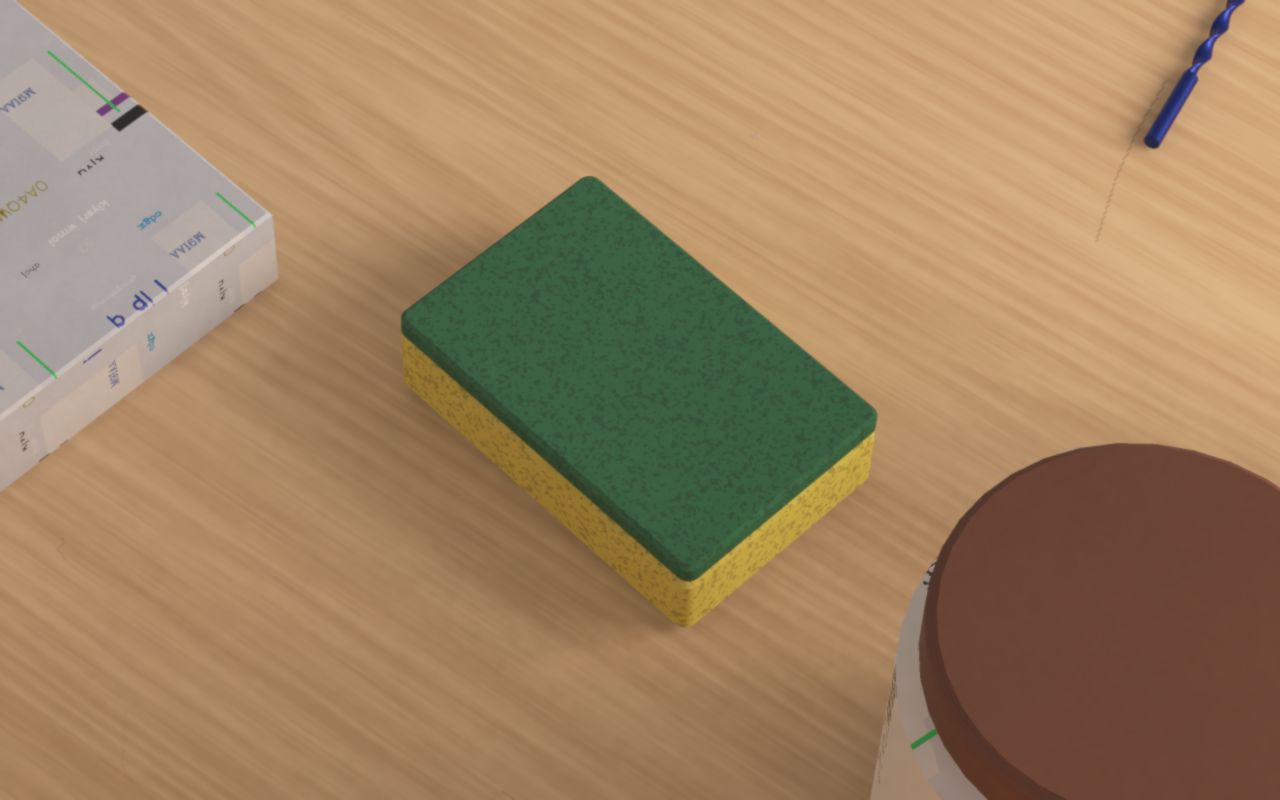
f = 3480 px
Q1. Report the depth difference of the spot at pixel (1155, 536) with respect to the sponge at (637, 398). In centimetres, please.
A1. -11.1 cm

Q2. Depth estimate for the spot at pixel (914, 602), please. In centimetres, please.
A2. 64.0 cm

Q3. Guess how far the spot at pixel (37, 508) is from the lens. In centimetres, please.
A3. 74.8 cm

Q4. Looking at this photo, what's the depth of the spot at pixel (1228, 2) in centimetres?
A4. 83.6 cm

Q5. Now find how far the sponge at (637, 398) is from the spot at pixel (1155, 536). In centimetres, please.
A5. 14.7 cm

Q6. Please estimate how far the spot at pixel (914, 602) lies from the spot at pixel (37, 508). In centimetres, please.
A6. 21.1 cm

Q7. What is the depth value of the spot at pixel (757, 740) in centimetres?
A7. 72.2 cm

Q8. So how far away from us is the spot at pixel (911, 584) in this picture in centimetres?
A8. 74.4 cm

